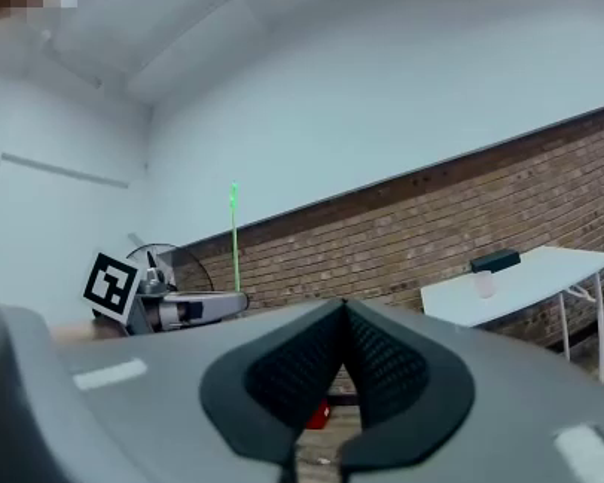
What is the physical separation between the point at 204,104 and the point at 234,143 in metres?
0.637

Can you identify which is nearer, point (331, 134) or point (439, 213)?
point (439, 213)

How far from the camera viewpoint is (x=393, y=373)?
78 millimetres

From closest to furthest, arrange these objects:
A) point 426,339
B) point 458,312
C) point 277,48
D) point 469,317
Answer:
point 426,339 < point 469,317 < point 458,312 < point 277,48

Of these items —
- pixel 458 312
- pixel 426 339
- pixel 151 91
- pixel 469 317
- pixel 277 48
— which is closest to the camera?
pixel 426 339

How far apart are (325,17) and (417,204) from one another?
1668mm

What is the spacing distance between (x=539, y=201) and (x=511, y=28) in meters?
1.233

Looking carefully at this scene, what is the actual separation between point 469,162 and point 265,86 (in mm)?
1575

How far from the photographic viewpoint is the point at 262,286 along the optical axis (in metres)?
1.730

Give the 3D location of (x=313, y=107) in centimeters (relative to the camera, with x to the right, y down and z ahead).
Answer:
(4.9, -88.5, 132.8)

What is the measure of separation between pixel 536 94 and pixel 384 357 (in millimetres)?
1694

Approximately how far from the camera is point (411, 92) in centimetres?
104.0

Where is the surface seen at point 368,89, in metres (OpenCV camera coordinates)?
(0.392, -0.947, 1.156)

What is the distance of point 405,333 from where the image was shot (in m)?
0.077

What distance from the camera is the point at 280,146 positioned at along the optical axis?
4.755 feet

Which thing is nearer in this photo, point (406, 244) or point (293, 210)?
point (406, 244)

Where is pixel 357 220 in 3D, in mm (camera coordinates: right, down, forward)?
(349, -126, 1385)

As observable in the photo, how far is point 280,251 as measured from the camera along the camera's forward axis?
1647 mm

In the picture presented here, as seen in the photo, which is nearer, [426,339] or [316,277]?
[426,339]

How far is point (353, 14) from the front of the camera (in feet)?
3.736

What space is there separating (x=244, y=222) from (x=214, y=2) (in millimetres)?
1852

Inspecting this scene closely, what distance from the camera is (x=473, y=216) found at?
1067 millimetres

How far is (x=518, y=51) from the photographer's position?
26.43 inches
